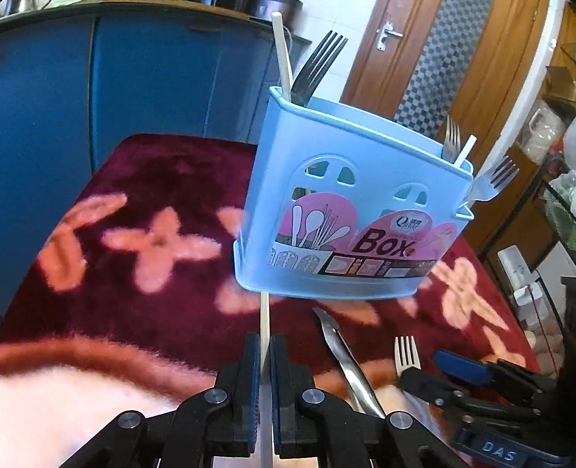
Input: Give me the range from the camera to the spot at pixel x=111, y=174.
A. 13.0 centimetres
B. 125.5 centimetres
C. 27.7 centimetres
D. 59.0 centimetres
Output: C. 27.7 centimetres
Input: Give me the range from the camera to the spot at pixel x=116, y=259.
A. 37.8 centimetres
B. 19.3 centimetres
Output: B. 19.3 centimetres
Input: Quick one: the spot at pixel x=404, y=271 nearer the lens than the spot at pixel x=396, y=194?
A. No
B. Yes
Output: A. No
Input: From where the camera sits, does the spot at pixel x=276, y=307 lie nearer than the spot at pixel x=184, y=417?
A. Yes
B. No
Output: B. No
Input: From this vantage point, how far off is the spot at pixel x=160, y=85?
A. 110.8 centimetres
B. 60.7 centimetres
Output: B. 60.7 centimetres
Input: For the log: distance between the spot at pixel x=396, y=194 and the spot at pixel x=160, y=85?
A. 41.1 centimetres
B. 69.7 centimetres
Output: B. 69.7 centimetres
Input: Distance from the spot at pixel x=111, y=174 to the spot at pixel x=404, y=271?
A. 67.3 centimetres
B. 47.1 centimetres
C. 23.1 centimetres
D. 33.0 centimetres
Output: D. 33.0 centimetres
